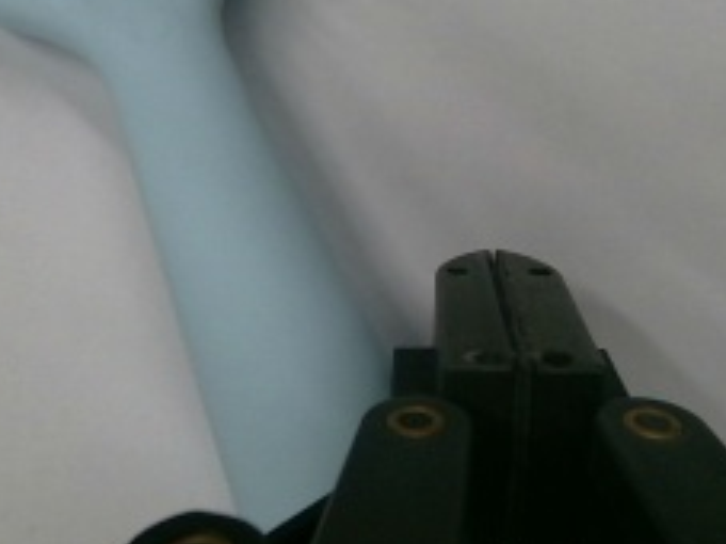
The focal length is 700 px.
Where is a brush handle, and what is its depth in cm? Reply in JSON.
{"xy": [289, 353], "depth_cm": 8.4}
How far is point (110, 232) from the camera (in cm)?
11.9
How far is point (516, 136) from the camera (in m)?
0.128
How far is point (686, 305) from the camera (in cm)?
12.0
